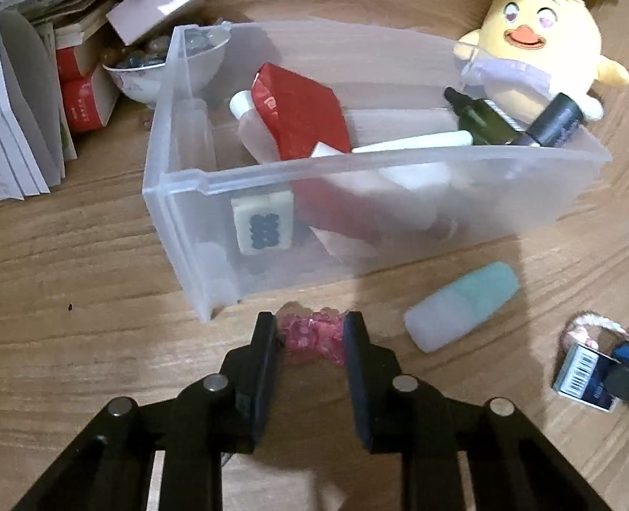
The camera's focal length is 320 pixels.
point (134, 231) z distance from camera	0.156 metres.
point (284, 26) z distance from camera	0.173 metres.
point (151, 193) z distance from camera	0.070 metres.
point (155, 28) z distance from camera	0.171 metres.
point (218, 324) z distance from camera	0.134 metres.
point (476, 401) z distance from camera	0.122 metres.
